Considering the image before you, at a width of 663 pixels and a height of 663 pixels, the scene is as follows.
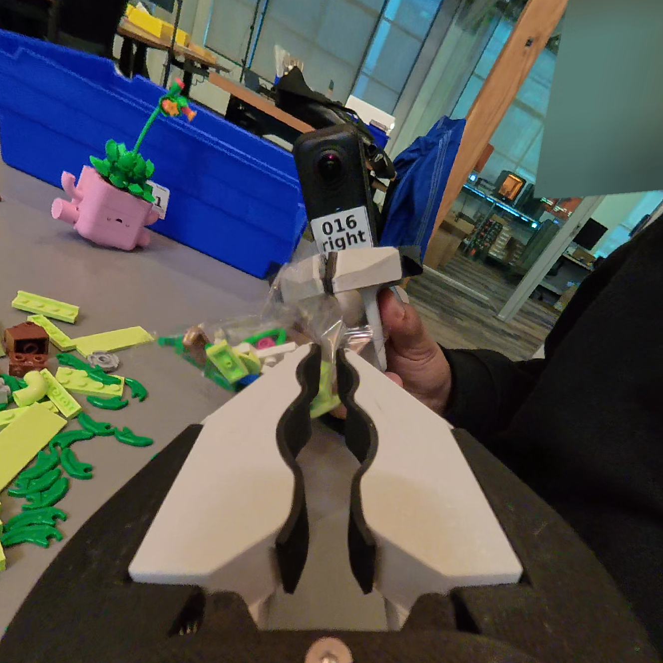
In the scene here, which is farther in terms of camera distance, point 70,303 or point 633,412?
point 70,303

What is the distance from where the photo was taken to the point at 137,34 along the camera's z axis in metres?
3.024

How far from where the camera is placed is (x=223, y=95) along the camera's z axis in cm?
536.0

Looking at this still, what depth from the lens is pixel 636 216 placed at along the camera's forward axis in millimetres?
4790

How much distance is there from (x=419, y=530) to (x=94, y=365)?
223 mm

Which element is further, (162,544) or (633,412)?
(633,412)

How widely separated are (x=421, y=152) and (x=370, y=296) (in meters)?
2.166

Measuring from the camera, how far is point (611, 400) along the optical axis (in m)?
0.228

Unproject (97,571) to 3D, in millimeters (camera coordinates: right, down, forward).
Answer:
(-37, 39, 59)

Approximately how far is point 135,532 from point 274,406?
0.043 m

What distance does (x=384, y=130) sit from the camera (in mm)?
2408

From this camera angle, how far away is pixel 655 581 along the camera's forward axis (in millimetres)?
173

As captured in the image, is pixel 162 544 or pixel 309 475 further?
pixel 309 475

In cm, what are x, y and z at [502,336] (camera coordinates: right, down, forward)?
(152.4, 9.3, 358.2)

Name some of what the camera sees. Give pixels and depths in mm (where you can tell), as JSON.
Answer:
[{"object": "pink pot model", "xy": [105, 206], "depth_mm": 338}, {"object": "blue bin", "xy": [147, 144]}, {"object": "grey table", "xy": [167, 284], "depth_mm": 354}]

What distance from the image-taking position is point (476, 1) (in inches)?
206.96

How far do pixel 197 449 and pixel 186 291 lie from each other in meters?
0.294

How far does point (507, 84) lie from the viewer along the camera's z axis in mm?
2559
